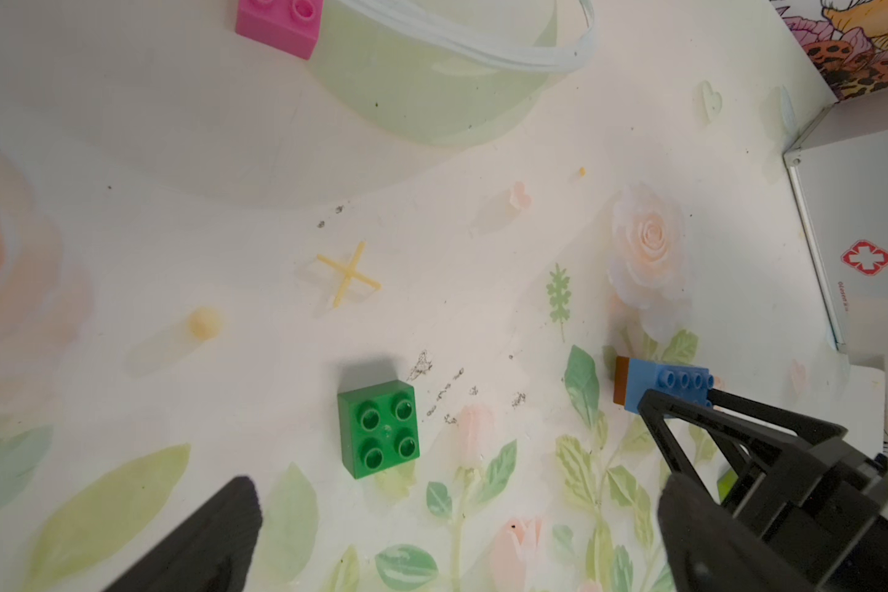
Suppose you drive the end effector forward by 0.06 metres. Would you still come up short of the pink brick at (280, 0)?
Yes.
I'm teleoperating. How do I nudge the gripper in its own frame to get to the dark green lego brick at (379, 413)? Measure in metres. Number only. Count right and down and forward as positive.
-0.037, 0.049, 0.074
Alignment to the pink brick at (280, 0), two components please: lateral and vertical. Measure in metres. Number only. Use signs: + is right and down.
-0.076, -0.103
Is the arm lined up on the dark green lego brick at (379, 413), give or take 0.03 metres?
No.
